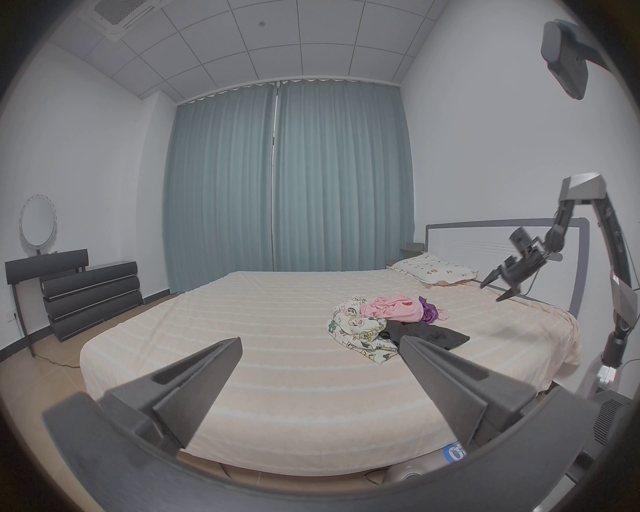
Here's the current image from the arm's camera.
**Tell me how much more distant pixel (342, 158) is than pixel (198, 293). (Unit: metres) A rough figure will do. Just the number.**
0.9

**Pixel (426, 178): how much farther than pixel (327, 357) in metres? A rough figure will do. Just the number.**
1.2

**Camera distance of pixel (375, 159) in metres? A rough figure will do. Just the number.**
1.9

